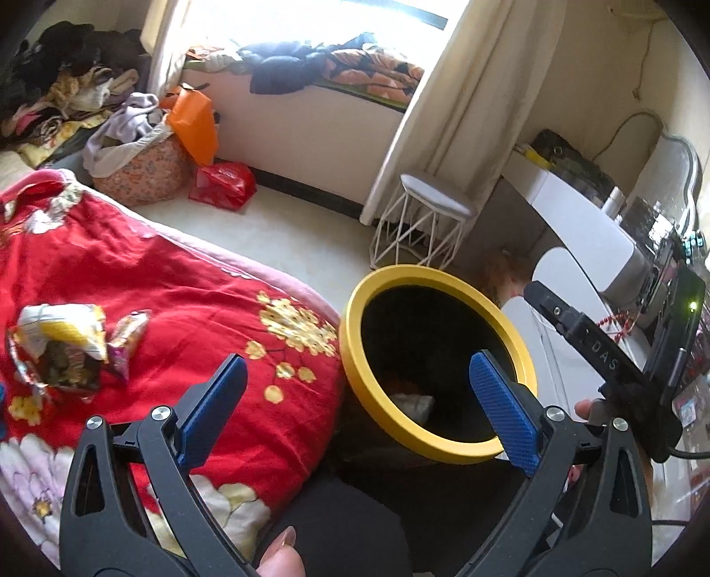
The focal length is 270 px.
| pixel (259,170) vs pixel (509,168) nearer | pixel (509,168) |
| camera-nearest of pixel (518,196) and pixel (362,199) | pixel (518,196) |
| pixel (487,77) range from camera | 80.7 centimetres |
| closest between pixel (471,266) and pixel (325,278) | pixel (325,278) |
